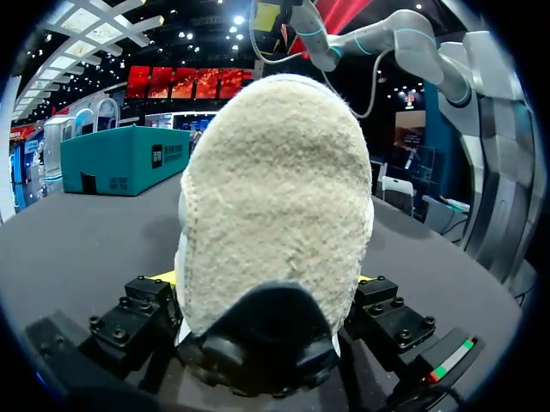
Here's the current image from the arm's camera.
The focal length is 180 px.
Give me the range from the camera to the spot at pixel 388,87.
3073 mm.
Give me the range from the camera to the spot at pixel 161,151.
390 mm.
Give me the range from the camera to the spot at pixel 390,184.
1538 mm.
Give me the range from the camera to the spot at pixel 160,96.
4160 mm.
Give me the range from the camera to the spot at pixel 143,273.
122 mm.
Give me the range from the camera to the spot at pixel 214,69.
4281 mm.
